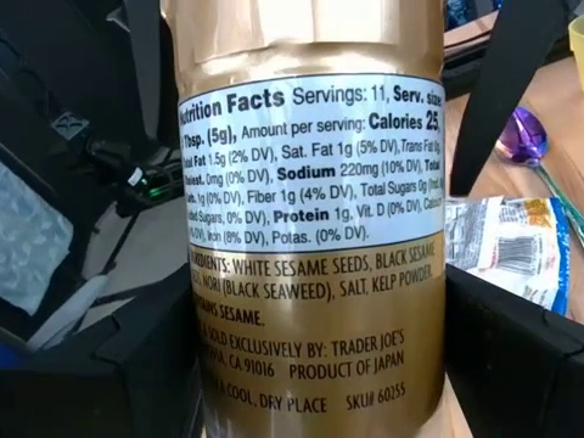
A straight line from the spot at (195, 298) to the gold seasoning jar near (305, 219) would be 3.6 centimeters long.
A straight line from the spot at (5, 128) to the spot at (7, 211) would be 55.7 centimeters long.
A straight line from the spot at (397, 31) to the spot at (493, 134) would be 2.8 centimeters long.
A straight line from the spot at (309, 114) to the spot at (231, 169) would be 1.7 centimeters long.
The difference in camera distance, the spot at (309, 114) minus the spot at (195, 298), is -2.1 centimeters.
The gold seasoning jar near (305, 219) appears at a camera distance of 7.0 centimeters.
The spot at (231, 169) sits 7.3 centimeters from the camera.
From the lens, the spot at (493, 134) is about 7.8 centimeters away.
